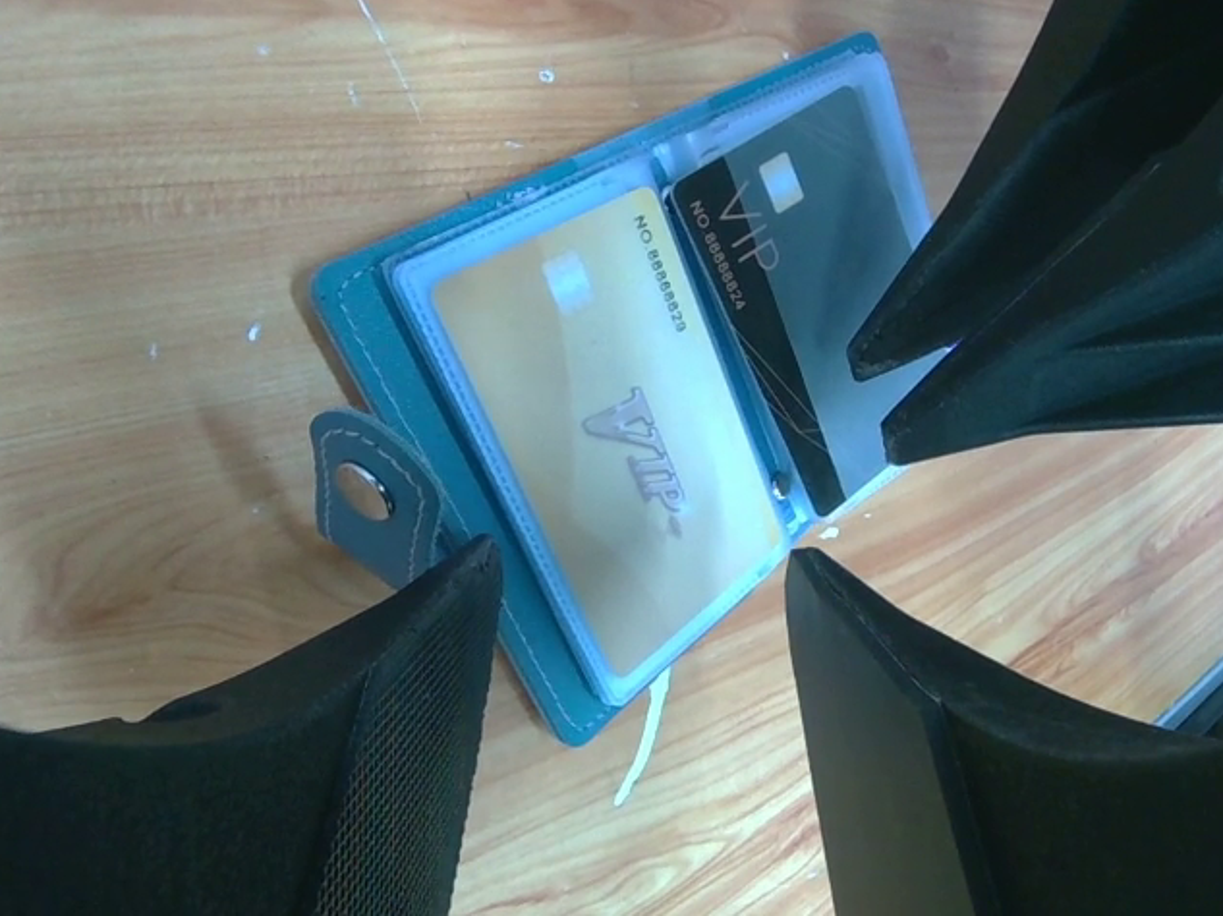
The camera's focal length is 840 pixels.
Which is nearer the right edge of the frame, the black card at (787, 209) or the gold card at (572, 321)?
The black card
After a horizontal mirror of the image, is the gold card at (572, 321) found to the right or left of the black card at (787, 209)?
Right
